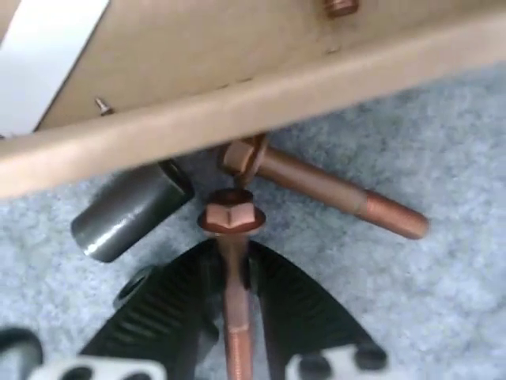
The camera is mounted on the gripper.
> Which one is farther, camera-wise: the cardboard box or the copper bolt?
the copper bolt
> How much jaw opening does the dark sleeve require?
0.018 m
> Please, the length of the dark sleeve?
0.037 m
